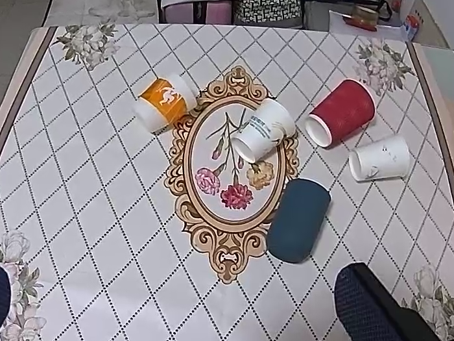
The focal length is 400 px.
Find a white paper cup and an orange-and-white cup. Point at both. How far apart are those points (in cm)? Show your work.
White paper cup: at (269, 126), depth ≈ 59.3 cm
Orange-and-white cup: at (168, 97), depth ≈ 62.2 cm
Offset across the image ≈ 16.1 cm
Depth offset = 62.2 − 59.3 = 2.9 cm
Total distance = √(offset across the image² + depth offset²) = √(16.1² + 2.9²) = 16.4 cm
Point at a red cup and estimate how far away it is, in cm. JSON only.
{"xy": [345, 112], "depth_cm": 59.8}
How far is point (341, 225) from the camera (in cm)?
55.7
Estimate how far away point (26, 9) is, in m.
2.091
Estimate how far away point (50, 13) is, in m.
1.354
